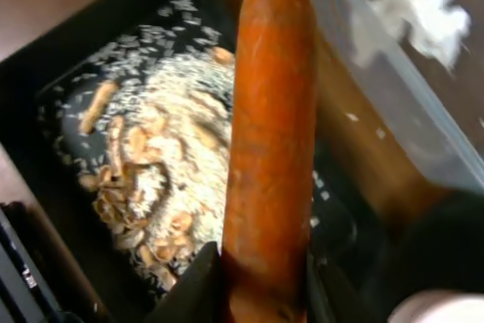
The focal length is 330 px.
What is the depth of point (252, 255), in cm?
8.0
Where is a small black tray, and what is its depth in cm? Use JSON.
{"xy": [15, 102], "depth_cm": 26.1}
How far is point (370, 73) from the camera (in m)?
0.274
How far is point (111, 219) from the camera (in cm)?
25.3
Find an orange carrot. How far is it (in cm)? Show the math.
Position in the image: (272, 112)
Edge pixels: (232, 140), (314, 145)
Span in the image = sqrt((314 - 232)**2 + (145 - 140)**2) = 82 px
Physical span ~ 2.2 cm
Depth = focal length * physical span / span in the image = 330 * 2.2 / 82 = 8.9 cm
